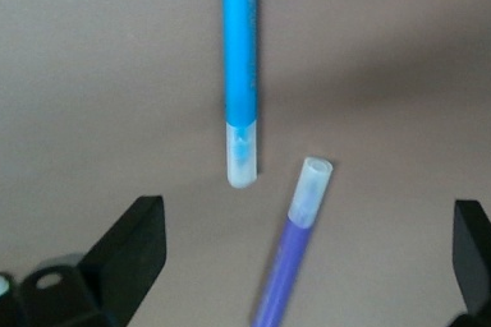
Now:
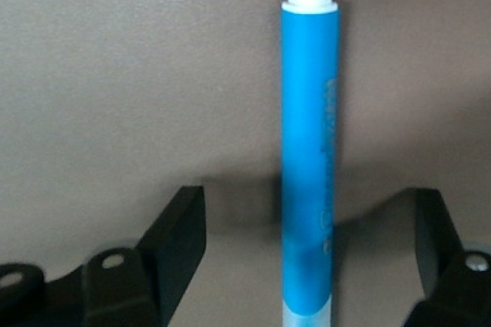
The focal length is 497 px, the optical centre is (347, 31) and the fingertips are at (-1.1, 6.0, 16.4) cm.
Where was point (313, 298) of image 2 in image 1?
[244, 116]
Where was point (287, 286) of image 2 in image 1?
[228, 109]
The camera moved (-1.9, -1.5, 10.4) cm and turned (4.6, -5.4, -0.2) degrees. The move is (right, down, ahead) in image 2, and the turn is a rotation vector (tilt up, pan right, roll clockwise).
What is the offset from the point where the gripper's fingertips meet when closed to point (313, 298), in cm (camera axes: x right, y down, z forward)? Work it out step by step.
Match in image 1: (244, 116)
Lens distortion: small
With the camera's turn undone = (244, 116) rotated by (-4.6, 5.4, 0.2) degrees = (290, 156)
Parallax in y = 156 - 298 = -142 px
Pixels from centre = 156 - 31 = 125 px
Depth = (focal length * move down - pixels from centre * move ahead) / parallax = (497 * (-1.5) - 125 * 10.4) / (-142) = (-745.5 - 1300) / (-142) = -2045.5 / (-142) = 14.4 cm
Right of the camera = (x - centre x) * depth / focal length = (313 - 347) * 14.4 / 497 = -1.0 cm
Down from the camera = (y - centre y) * depth / focal length = (298 - 31) * 14.4 / 497 = 7.7 cm
From the fingertips = (right, down, depth) - fingertips = (-1.0, 7.7, 14.4) - (-1.1, 6.0, 16.4) = (0.1, 1.7, -2.0) cm
Between the fingers? maybe
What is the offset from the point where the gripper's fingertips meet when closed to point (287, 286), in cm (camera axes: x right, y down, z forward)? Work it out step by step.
Match in image 1: (228, 109)
Lens distortion: small
With the camera's turn undone = (228, 109) rotated by (-4.6, 5.4, 0.2) degrees = (275, 148)
Parallax in y = 148 - 286 = -138 px
Pixels from centre = 148 - 31 = 117 px
Depth = (focal length * move down - pixels from centre * move ahead) / parallax = (497 * (-1.5) - 117 * 10.4) / (-138) = (-745.5 - 1216.8) / (-138) = -1962.3 / (-138) = 14.2 cm
Right of the camera = (x - centre x) * depth / focal length = (287 - 347) * 14.2 / 497 = -1.7 cm
Down from the camera = (y - centre y) * depth / focal length = (286 - 31) * 14.2 / 497 = 7.3 cm
From the fingertips = (right, down, depth) - fingertips = (-1.7, 7.3, 14.2) - (-1.1, 6.0, 16.4) = (-0.6, 1.3, -2.2) cm
Between the fingers? maybe
